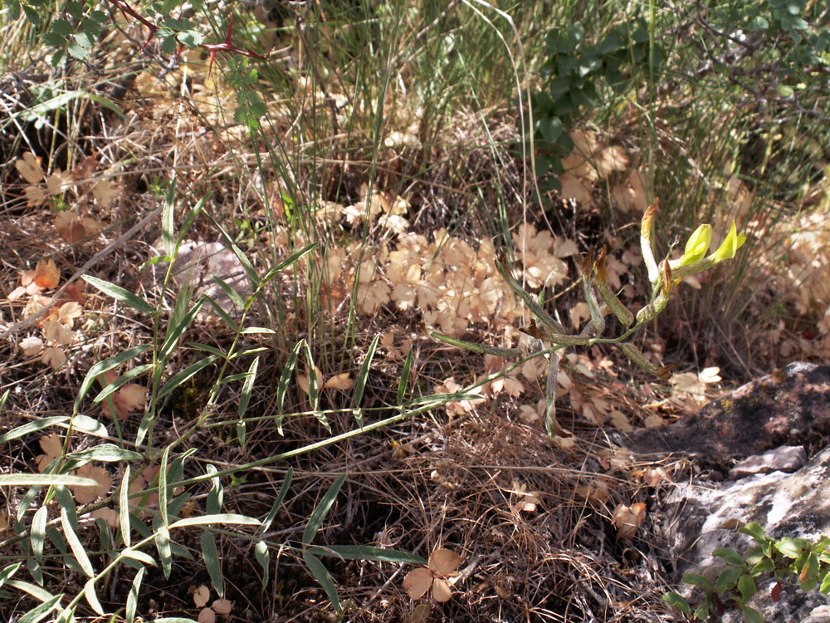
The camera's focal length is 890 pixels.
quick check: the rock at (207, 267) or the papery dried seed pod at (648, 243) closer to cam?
the papery dried seed pod
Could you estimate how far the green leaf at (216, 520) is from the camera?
39.2 centimeters
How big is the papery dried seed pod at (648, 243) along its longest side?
3.7 centimeters
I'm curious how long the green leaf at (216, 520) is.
3.9 centimeters
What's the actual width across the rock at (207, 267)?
4.4 centimeters
